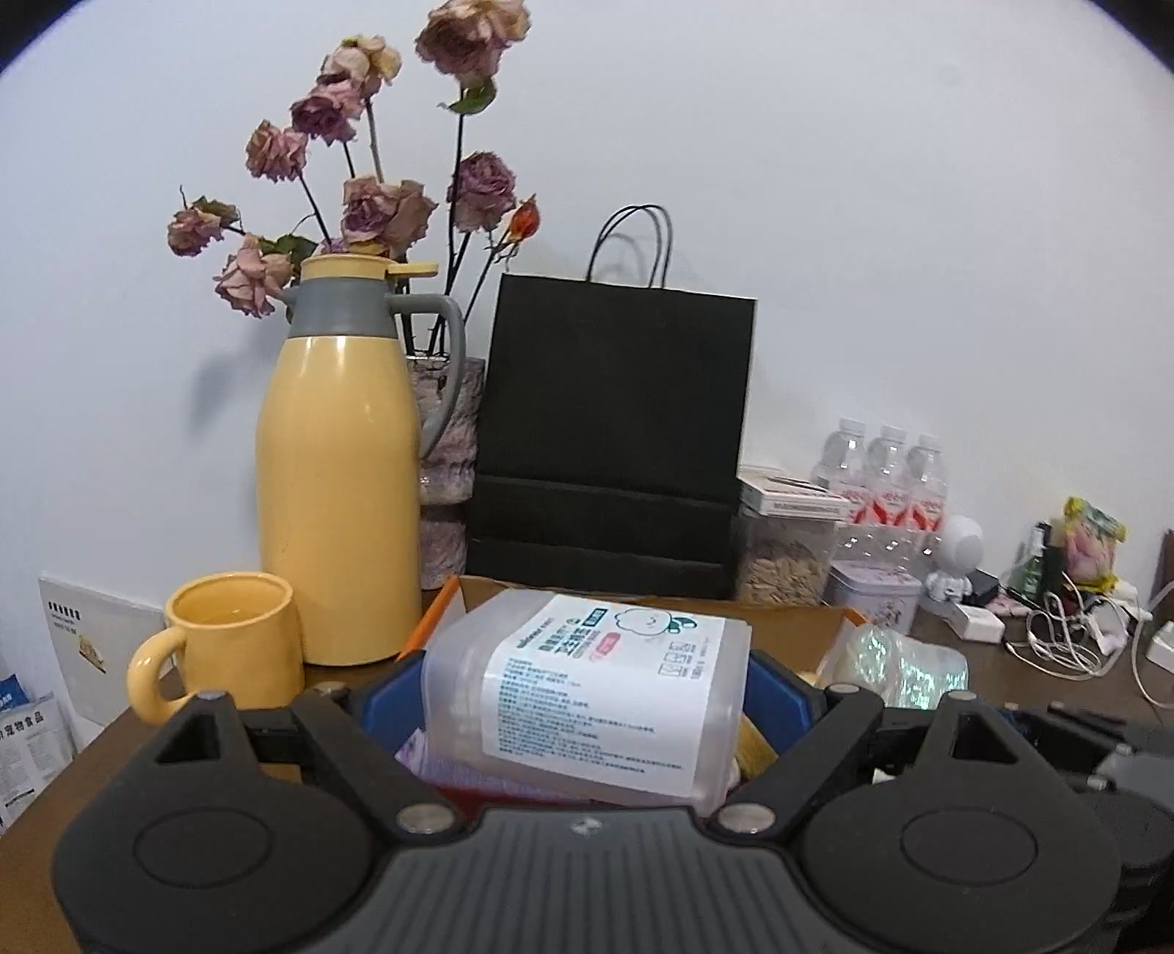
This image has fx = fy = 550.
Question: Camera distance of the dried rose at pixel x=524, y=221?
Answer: Close to 35.8 centimetres.

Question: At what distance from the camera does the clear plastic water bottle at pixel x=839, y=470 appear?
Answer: 60.1 centimetres from the camera.

